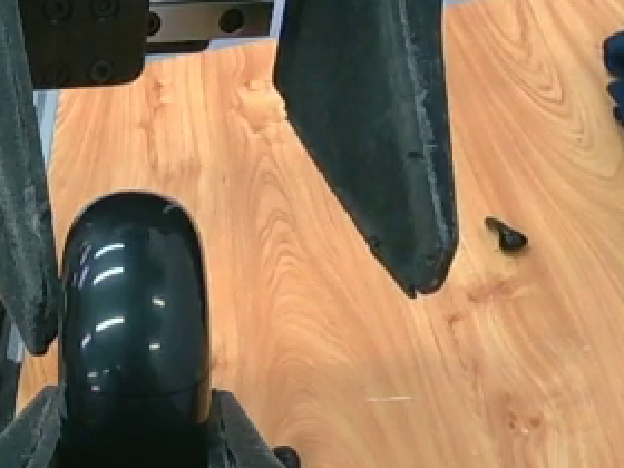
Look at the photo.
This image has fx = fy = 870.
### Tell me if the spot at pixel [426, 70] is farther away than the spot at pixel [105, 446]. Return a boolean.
true

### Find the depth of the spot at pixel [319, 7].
173 mm

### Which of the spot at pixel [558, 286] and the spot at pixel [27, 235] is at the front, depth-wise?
the spot at pixel [27, 235]

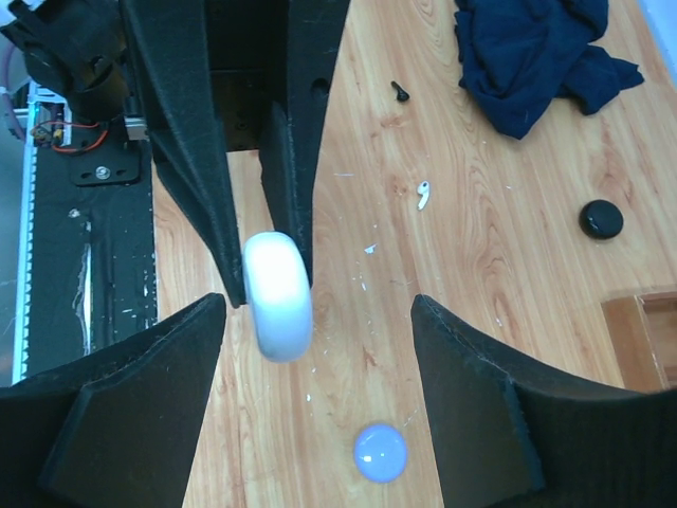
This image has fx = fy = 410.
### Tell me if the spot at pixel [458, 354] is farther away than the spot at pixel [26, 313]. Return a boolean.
false

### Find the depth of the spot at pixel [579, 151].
523 mm

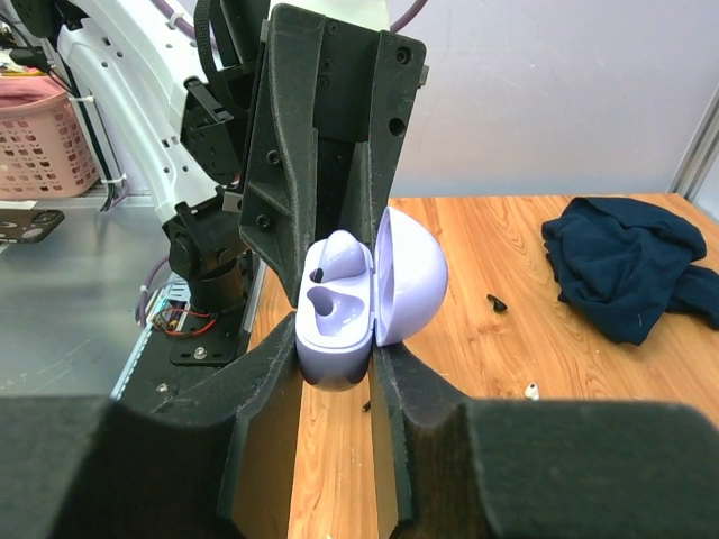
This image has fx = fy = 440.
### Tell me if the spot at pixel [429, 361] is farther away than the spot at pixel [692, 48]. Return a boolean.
false

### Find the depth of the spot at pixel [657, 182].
792 mm

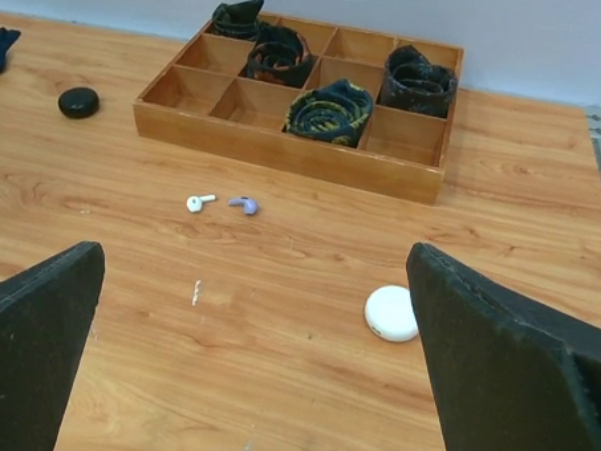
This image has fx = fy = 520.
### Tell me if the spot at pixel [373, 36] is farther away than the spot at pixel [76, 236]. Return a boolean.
true

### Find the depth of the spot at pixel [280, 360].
422 mm

